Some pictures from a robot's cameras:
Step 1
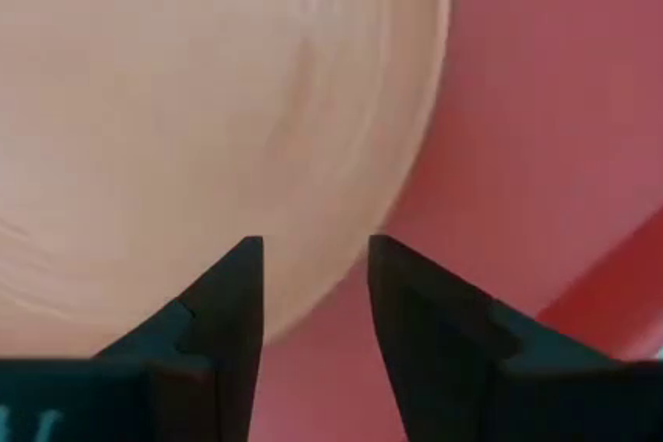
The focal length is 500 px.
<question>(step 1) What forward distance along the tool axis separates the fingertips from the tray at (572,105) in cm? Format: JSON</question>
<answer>{"estimate_cm": 5.1}</answer>
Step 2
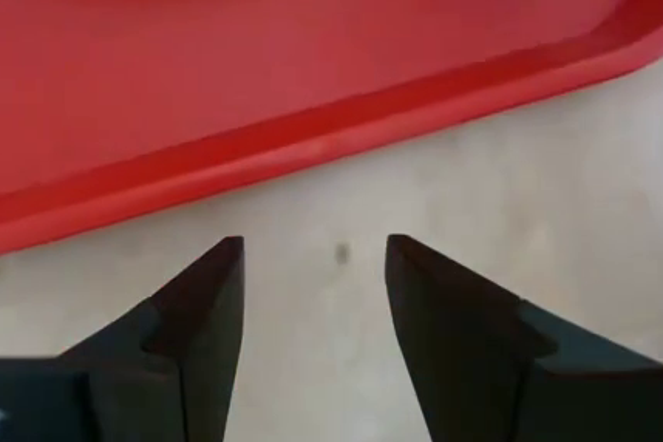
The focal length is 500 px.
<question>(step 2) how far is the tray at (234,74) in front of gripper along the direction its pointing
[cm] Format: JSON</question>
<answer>{"estimate_cm": 9.0}</answer>
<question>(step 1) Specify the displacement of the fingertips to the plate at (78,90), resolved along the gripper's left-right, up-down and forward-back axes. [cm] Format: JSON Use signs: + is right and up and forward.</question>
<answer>{"right_cm": -7.4, "up_cm": 2.1, "forward_cm": 7.2}</answer>
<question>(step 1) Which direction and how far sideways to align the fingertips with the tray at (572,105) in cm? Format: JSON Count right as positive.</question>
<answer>{"right_cm": 8.2}</answer>
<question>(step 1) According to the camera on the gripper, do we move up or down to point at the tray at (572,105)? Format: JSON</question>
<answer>{"estimate": "up"}</answer>
